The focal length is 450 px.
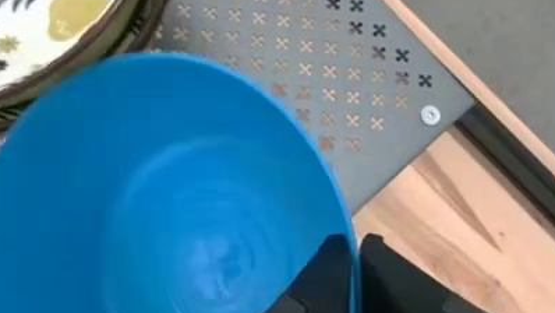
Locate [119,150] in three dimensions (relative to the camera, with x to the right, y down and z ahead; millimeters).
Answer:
(-51, -2, 152)

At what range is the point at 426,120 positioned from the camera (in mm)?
209

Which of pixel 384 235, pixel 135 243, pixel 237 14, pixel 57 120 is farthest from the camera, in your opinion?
pixel 384 235

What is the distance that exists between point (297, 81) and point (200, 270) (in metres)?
0.10

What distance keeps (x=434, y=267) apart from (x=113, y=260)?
250 mm

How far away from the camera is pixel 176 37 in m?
0.21

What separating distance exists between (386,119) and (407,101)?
1.4 centimetres

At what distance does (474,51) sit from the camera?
4.163 feet

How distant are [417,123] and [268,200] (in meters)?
0.10

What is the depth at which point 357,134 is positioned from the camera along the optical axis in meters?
0.21

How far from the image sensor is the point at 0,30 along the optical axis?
0.542ft

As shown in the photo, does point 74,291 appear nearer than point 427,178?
Yes

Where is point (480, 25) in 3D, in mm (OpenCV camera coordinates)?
(588, -377, 1283)

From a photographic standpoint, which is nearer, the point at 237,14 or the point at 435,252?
the point at 237,14

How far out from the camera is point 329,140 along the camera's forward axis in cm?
20.7

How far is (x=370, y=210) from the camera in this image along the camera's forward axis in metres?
0.34

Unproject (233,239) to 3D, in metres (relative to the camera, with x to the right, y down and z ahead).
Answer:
(-0.015, 0.028, 0.155)

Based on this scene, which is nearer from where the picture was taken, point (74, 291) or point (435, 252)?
point (74, 291)

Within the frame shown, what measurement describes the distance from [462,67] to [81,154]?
309 mm

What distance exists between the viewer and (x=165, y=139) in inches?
5.97

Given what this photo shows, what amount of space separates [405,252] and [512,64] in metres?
1.15

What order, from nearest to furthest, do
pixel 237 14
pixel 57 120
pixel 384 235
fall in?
pixel 57 120
pixel 237 14
pixel 384 235

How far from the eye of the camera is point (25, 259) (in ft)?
0.47
